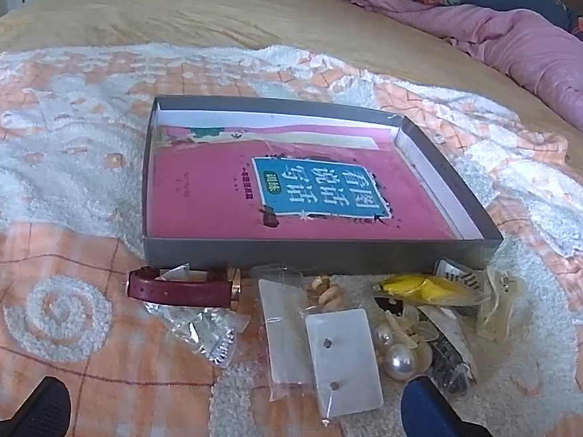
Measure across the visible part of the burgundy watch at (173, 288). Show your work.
Physical size ≈ 6.8 cm
Edges: (127, 287), (240, 290)
Size in pixels = √((240 − 127)² + (290 − 287)²) = 113 px
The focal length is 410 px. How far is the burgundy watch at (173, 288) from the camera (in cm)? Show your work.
Depth = focal length × physical size ÷ size in pixels = 410 × 6.8 ÷ 113 = 24.7 cm
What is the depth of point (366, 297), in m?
0.290
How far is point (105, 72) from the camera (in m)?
0.540
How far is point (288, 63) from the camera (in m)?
0.608
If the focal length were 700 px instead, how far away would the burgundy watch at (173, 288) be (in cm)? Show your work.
Depth = focal length × physical size ÷ size in pixels = 700 × 6.8 ÷ 113 = 42.1 cm
